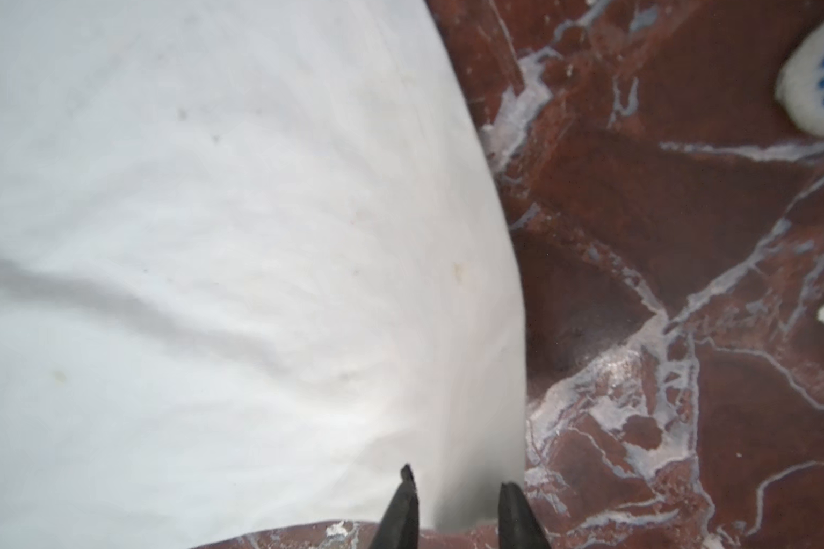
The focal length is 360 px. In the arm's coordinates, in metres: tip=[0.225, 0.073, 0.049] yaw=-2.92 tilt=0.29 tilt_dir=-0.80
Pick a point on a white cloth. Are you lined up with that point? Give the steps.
White cloth: at (240, 323)
Going straight down, the gripper lands at: (469, 408)
Error right in the picture ≈ -0.089 m
Error up in the picture ≈ 0.028 m
Picture right, in the arm's axes = (cos(yaw), sin(yaw)) = (cos(-2.92), sin(-2.92)) = (-0.976, -0.220)
Picture up, in the arm's axes = (-sin(yaw), cos(yaw)) = (0.220, -0.976)
Move = error right × picture right + error up × picture up = -0.089 × (-0.976, -0.220) + 0.028 × (0.220, -0.976) = (0.093, -0.008) m
New position = tip + move = (0.225, 0.073) + (0.093, -0.008) = (0.318, 0.065) m
Length of the move = √(0.093² + (-0.008)²) = 0.093 m
Lined up (within 0.02 m)? 0.093 ≥ 0.02, so no
